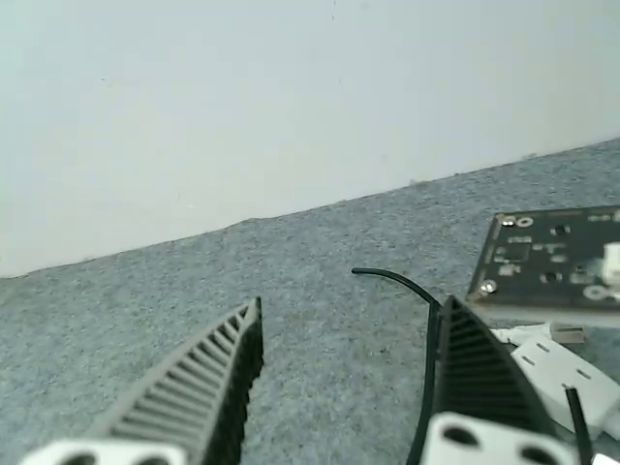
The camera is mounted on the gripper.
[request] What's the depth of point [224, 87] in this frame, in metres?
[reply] 0.403
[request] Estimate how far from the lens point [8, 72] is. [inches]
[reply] 15.7
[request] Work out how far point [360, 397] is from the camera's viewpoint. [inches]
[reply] 10.2
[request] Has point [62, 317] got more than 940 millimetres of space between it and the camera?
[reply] No
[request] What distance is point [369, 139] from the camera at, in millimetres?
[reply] 430
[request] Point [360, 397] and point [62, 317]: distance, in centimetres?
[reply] 31.0
